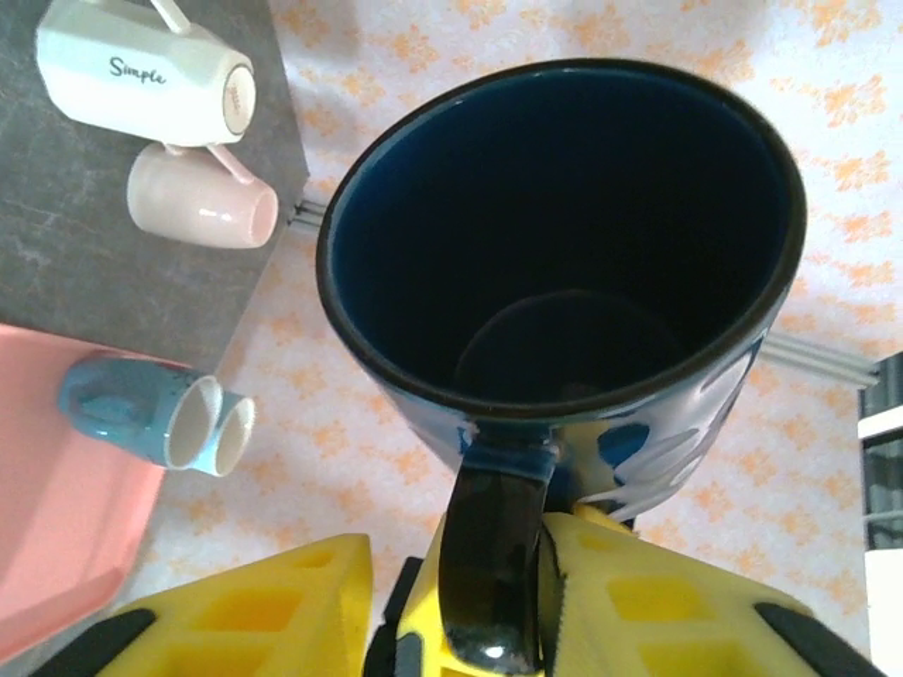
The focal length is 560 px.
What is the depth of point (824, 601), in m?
0.748
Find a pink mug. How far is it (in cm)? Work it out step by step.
Pixel: (198, 198)
Opposite edges: (128, 191), (278, 201)
Size in the image = √((278 - 128)² + (201 - 191)²) = 150 px
Physical size ≈ 12.0 cm
Distance = focal length · physical size / size in the image = 560 · 12.0 / 150 = 44.8 cm
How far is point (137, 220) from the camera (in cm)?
47.4
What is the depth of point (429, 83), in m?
0.636
